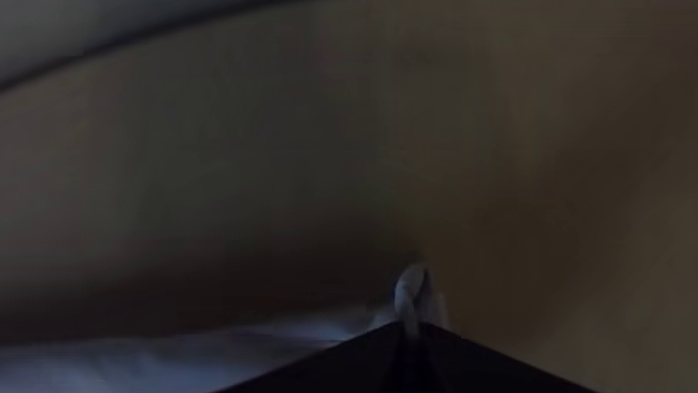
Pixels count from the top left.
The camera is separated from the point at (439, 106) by 186 mm.
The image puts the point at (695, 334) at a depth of 148 mm.
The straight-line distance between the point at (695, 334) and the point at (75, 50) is 313 mm.
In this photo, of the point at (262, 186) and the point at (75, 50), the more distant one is the point at (75, 50).
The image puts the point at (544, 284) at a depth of 163 mm.
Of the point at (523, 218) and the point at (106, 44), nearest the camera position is the point at (523, 218).
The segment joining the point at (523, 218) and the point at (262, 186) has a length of 96 mm.
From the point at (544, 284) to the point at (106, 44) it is 229 mm.
